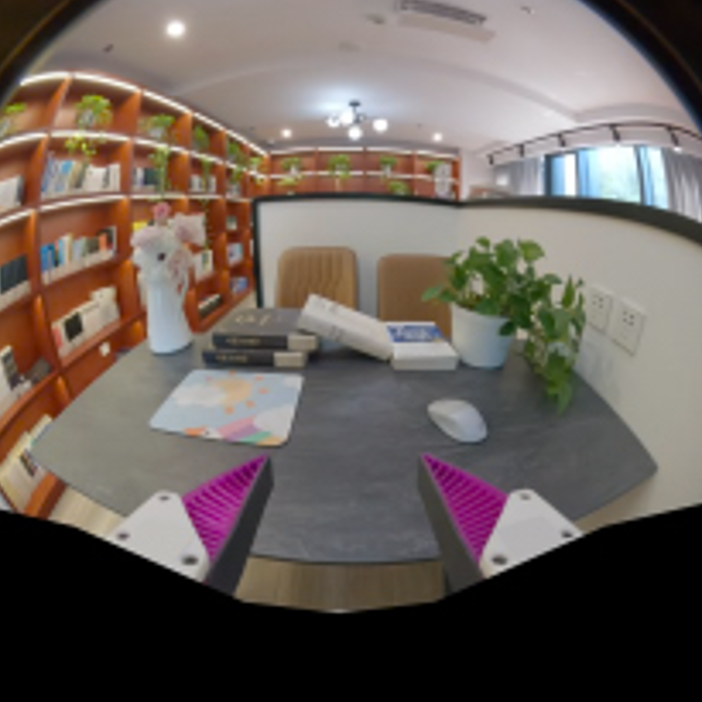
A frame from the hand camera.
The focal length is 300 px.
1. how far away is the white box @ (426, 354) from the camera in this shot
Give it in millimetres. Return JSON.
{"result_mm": 614}
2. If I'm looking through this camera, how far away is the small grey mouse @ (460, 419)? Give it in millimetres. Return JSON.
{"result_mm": 410}
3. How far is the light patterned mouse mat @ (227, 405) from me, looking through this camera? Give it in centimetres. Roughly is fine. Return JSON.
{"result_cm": 48}
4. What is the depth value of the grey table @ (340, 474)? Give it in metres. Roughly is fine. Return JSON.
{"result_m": 0.36}
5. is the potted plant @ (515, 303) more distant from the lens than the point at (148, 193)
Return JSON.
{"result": false}
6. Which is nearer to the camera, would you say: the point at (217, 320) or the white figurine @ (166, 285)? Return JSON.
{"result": "white figurine @ (166, 285)"}
